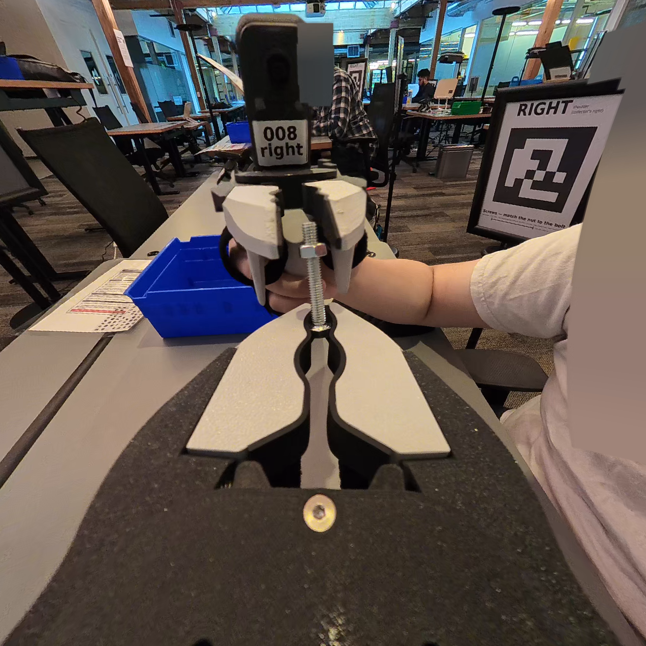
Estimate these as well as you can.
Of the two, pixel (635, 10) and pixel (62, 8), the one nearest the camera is pixel (635, 10).
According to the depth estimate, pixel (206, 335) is 47 centimeters from the camera.
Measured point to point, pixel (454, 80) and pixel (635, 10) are 268 centimeters apart.
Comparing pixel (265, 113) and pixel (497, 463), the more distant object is pixel (265, 113).
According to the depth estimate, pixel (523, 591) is 4 centimeters from the camera.
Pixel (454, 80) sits 394 centimeters from the camera.
